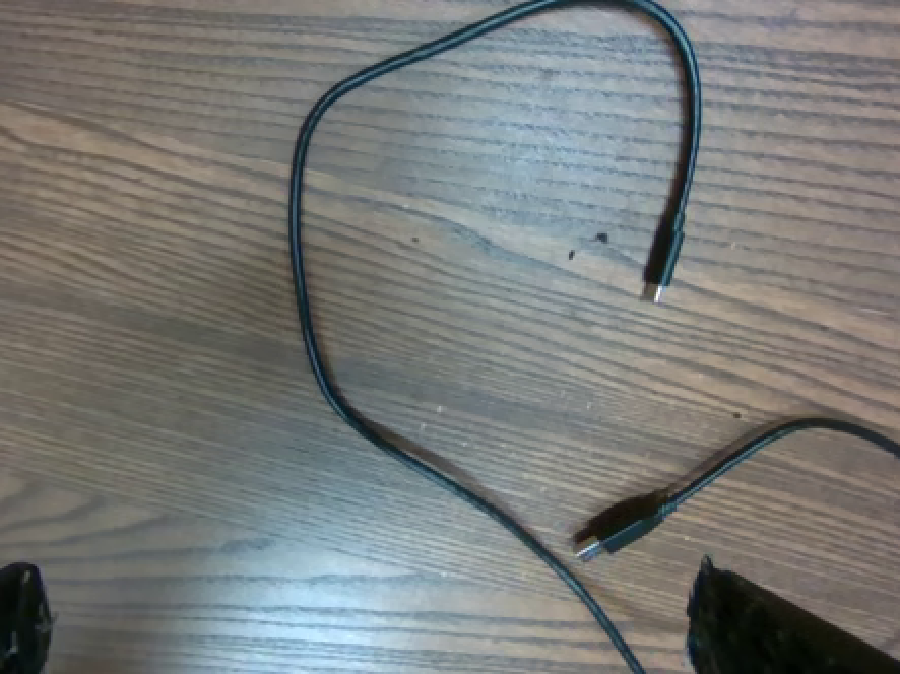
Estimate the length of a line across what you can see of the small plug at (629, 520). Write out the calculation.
True size: about 4.3 cm
Opposite edges: (578, 546), (665, 503)
Size in the image = sqrt((665 - 578)^2 + (546 - 503)^2) = 97 px
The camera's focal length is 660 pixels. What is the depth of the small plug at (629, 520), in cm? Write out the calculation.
Depth = focal length * true size / size in the image = 660 * 4.3 / 97 = 29.3 cm
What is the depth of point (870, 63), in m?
0.26
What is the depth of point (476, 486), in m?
0.30
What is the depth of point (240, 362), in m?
0.29
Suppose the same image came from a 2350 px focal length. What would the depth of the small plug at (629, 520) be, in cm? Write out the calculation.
Depth = focal length * true size / size in the image = 2350 * 4.3 / 97 = 104.2 cm
